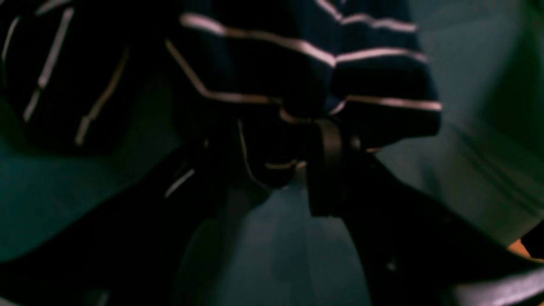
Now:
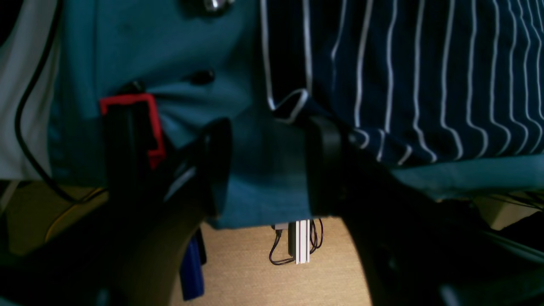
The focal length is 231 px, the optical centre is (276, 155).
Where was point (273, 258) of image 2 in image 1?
out of view
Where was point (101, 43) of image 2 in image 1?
out of view
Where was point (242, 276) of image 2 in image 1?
out of view
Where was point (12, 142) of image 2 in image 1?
out of view
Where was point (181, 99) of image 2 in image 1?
out of view
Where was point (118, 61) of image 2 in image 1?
out of view
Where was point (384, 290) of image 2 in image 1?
on the gripper
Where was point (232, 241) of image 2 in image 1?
out of view
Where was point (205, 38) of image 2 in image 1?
out of view
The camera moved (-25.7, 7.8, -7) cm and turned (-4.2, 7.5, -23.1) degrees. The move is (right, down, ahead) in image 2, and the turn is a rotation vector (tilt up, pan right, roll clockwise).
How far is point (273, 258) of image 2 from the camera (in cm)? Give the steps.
In image 1: out of view, so can't triangulate
Depth by eye: about 99.0 cm
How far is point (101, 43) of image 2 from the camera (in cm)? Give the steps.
In image 1: out of view, so can't triangulate
Depth by eye: about 13.1 cm
